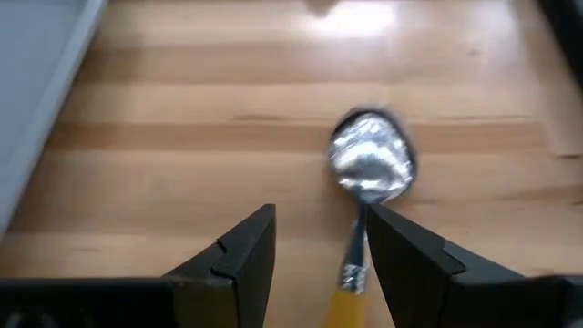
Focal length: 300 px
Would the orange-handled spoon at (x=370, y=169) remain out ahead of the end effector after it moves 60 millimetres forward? no
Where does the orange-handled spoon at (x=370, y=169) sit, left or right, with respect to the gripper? Looks like right.
